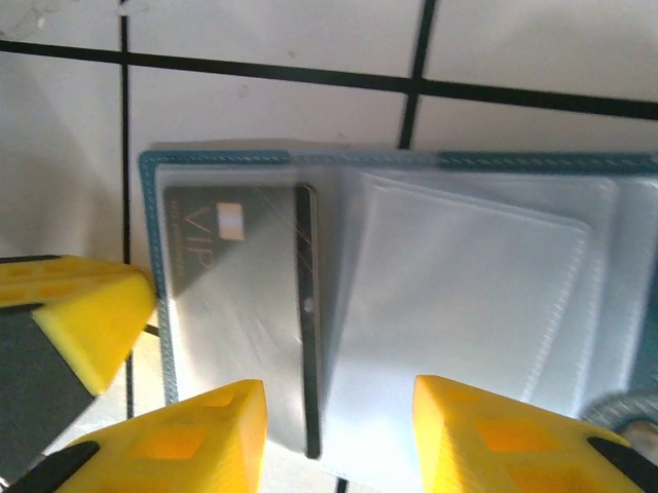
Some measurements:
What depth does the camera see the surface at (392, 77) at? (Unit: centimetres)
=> 10.7
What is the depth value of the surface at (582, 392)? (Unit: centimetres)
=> 10.0
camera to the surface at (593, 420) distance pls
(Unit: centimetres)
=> 10.0
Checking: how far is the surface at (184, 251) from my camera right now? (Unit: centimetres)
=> 13.0
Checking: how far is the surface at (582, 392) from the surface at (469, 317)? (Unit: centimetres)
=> 3.2
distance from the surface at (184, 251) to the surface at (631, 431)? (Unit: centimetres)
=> 13.2
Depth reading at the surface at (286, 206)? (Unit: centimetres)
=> 11.4
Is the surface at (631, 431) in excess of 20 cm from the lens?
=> nope
